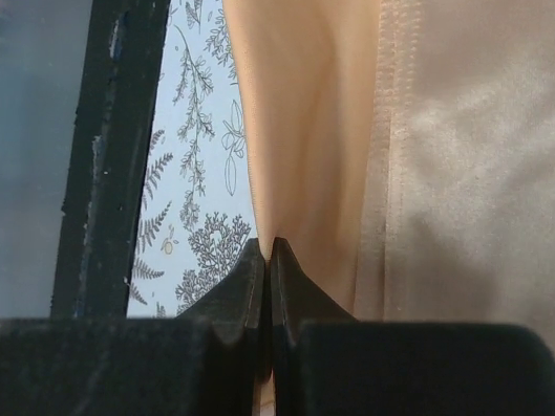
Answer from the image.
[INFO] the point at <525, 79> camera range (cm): 12.1
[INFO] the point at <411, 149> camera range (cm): 14.7
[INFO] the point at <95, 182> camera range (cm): 32.2
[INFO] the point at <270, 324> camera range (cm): 9.2
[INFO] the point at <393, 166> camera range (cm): 15.2
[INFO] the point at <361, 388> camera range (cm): 3.1
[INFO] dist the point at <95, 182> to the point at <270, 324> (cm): 27.4
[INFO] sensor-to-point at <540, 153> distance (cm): 11.8
